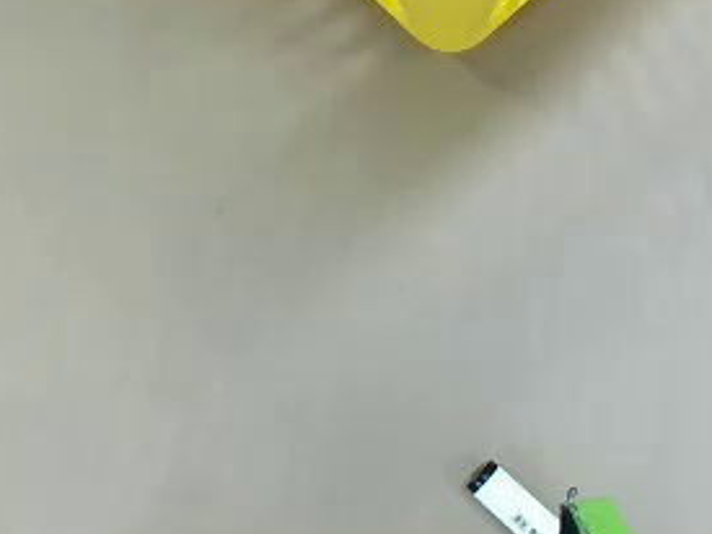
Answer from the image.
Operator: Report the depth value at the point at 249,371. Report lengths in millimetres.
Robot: ~247 millimetres
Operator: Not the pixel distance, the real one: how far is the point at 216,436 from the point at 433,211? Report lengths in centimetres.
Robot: ~8 centimetres
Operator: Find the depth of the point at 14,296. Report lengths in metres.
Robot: ~0.25 metres
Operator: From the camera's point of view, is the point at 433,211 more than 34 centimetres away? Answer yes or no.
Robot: No
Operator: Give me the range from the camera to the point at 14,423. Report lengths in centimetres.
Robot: ~25 centimetres
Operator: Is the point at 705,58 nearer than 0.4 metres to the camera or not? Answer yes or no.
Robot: Yes
